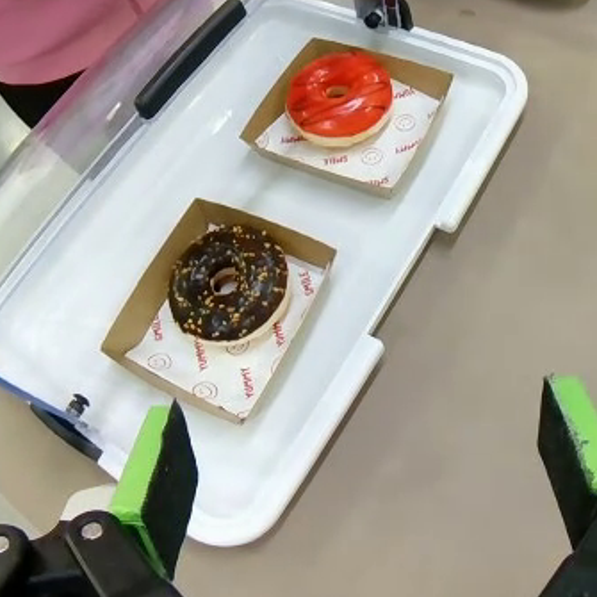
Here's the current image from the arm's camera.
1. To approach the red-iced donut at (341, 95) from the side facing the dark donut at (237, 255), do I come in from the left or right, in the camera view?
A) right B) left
B
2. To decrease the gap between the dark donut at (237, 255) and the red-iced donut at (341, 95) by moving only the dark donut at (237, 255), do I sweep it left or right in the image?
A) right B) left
A
